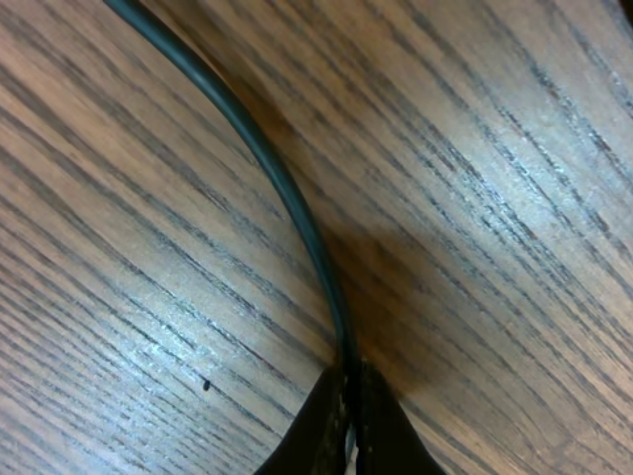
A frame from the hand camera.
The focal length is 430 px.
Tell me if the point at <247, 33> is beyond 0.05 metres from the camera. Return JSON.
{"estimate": true}
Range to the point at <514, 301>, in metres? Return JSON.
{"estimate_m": 0.087}
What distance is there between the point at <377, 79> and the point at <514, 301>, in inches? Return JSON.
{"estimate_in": 2.1}
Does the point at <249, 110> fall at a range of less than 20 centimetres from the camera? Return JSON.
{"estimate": true}
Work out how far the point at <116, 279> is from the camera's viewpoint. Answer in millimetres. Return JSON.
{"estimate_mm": 96}
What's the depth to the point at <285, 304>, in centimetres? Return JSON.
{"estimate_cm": 9.3}
